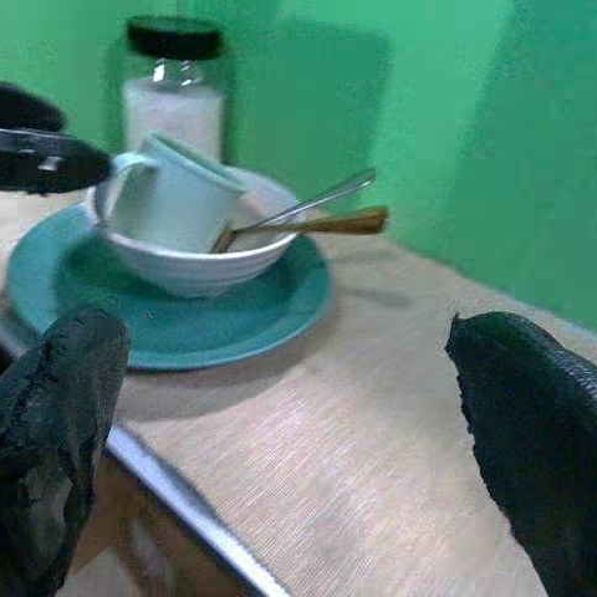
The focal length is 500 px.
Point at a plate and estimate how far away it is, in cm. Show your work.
Position in the image: (64, 268)
Edge pixels: (8, 271), (318, 316)
Size in the image = √((318 - 8)² + (316 - 271)²) = 313 px
Real size ≈ 20.6 cm
Depth = focal length · real size / size in the image = 500 · 20.6 / 313 = 32.9 cm
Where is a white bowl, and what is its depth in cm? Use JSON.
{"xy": [183, 274], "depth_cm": 30.2}
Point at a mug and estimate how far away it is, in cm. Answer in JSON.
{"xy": [177, 198], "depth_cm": 31.9}
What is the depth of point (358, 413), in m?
0.296
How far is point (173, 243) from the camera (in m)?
0.331
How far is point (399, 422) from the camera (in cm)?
29.5
